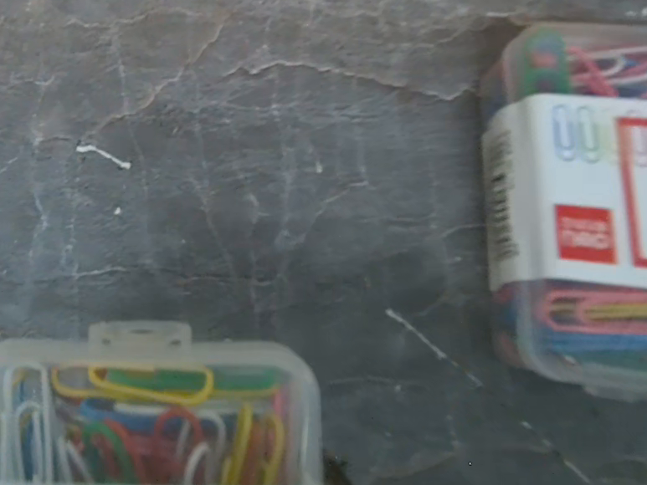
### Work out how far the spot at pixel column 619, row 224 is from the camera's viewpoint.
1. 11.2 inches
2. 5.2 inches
2.

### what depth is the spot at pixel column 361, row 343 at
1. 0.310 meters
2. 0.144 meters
2.

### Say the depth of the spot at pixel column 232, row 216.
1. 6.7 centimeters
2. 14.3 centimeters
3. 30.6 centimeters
2.

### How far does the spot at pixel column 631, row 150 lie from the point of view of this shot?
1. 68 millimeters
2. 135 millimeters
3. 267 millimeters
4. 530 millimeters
2.

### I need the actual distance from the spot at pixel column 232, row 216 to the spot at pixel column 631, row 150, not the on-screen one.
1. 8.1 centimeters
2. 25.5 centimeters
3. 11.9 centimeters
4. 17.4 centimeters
1.

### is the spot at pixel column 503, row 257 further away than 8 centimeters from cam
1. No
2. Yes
2.

